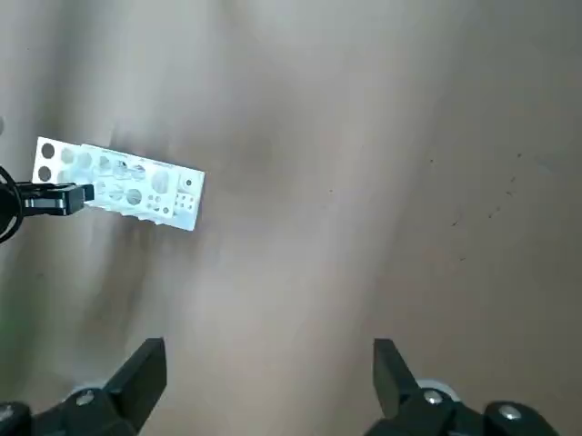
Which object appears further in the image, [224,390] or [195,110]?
[224,390]

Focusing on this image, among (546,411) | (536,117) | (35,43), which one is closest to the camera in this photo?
(536,117)

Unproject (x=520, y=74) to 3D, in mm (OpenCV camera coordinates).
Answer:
(324, -207, 495)

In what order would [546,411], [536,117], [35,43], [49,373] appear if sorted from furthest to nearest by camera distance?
1. [49,373]
2. [35,43]
3. [546,411]
4. [536,117]

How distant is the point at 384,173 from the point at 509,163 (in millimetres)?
179

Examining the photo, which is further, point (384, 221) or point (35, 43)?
point (35, 43)

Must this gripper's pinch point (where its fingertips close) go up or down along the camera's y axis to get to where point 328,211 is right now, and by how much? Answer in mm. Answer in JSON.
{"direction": "up", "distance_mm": 68}

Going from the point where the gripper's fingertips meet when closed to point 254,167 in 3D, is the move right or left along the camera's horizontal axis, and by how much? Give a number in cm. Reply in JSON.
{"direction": "left", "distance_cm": 5.2}

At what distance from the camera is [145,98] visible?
571mm

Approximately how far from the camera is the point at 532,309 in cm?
52.2

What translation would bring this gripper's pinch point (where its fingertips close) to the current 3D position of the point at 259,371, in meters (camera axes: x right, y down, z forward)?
(-0.046, 0.201, 0.432)

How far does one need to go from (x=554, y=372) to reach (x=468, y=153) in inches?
13.95

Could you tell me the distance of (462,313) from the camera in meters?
0.536

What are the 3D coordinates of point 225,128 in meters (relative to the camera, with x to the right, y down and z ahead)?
(-0.106, -0.145, 0.558)

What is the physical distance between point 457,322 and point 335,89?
402 millimetres

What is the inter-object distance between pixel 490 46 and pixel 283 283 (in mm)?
465

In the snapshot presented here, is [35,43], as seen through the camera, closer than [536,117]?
No

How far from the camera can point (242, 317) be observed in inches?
22.95

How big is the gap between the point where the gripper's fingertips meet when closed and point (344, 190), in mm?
410

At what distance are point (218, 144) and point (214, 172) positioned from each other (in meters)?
0.044

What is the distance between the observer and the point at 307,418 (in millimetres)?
584

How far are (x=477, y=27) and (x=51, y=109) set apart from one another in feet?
2.253

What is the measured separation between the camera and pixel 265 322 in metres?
0.578

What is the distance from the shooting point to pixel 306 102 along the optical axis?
0.538m

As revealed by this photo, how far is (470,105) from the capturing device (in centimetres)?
50.8

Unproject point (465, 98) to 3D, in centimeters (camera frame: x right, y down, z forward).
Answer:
(25.1, -17.6, 50.8)

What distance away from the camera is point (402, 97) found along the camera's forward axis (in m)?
0.520
